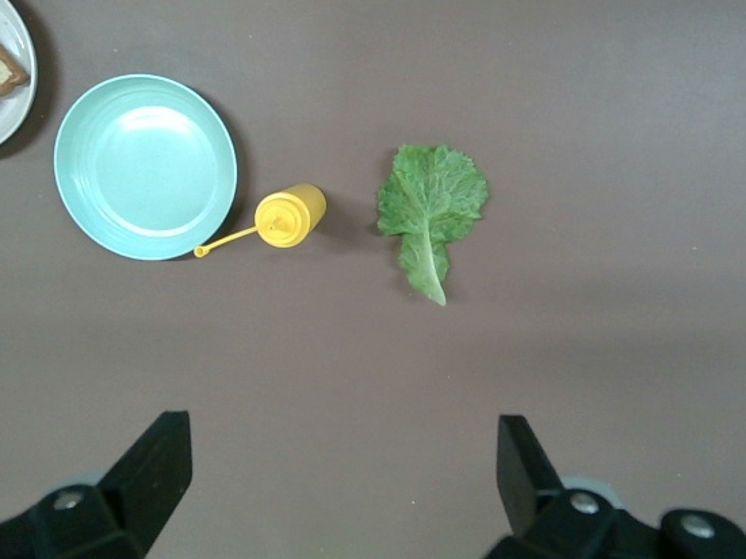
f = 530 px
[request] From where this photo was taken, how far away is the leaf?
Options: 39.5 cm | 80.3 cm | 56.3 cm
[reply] 56.3 cm
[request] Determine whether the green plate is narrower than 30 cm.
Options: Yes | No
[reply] Yes
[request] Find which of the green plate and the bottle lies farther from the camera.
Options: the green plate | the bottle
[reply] the green plate
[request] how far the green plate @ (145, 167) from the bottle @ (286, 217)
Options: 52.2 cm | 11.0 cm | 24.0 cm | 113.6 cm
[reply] 24.0 cm
